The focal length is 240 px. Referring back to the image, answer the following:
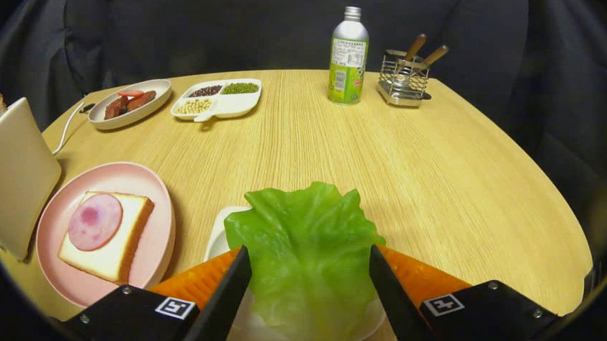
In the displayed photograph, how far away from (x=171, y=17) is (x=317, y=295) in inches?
33.40

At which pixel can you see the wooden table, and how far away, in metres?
(420, 175), 0.267 metres

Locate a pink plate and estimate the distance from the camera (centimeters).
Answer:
[160,224], 18.6 centimeters

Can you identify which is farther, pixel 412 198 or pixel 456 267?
pixel 412 198

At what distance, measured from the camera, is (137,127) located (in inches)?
13.73

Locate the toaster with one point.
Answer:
(12, 175)

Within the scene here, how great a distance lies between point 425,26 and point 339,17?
0.274 metres

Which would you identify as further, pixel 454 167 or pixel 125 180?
pixel 454 167

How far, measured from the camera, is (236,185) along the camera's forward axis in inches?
9.95

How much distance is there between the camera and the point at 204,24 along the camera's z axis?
0.531m

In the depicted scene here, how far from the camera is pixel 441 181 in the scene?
25.7 cm

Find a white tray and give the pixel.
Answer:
(217,241)

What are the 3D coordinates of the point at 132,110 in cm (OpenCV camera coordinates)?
(-34.0, -12.9, 36.4)

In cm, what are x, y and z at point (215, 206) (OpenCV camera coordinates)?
(-8.9, 4.3, 22.7)

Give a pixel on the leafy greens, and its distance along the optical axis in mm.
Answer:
[308, 254], 153 mm

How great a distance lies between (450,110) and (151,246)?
0.585m

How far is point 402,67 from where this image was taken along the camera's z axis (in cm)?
37.6

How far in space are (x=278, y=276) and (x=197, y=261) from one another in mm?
82

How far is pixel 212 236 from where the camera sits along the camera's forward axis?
18.3 cm

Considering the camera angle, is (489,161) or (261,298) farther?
(489,161)

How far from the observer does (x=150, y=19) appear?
0.492 m

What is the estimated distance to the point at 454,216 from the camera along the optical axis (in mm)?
212
